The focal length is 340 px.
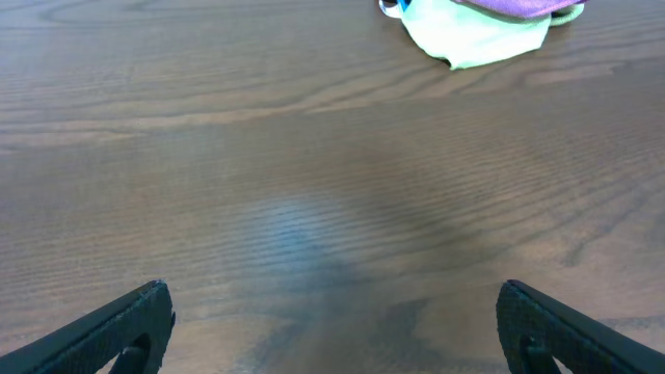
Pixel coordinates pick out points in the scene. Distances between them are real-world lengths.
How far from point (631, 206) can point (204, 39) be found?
1.407 ft

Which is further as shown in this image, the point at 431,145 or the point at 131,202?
the point at 431,145

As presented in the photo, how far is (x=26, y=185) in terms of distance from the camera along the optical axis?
25.8 cm

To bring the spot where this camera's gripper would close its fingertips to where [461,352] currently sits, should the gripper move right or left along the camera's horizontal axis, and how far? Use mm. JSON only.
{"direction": "right", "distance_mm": 75}

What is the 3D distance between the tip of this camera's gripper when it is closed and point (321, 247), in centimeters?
13.3

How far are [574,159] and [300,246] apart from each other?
23.4 cm

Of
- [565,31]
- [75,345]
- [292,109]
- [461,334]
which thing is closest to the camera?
[75,345]

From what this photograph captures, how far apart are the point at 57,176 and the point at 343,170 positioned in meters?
0.226

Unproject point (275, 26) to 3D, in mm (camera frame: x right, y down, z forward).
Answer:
(-63, -188, 398)

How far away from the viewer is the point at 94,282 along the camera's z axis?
0.699 feet

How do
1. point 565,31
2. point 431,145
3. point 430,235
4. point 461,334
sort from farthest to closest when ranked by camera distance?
point 565,31, point 431,145, point 430,235, point 461,334

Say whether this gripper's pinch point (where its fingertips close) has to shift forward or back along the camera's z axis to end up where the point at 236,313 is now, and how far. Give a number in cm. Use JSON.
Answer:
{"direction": "forward", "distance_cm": 10.7}

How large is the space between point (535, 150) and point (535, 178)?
0.031m

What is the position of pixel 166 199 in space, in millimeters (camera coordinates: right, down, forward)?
(-121, 11, 250)

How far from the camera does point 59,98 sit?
1.049 feet

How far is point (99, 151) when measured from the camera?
27.9cm

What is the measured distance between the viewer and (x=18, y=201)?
24.9cm

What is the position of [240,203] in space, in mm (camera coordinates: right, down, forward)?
(-66, 13, 249)

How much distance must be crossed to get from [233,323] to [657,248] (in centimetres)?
28.3

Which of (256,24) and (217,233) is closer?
(217,233)

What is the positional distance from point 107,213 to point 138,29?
261 millimetres

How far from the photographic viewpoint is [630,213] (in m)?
0.244

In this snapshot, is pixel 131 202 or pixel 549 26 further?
pixel 549 26

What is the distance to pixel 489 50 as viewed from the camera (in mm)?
354

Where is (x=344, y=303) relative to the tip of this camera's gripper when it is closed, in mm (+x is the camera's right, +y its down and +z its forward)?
(9, 37, 110)

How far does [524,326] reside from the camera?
84mm

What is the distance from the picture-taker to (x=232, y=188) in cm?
25.7
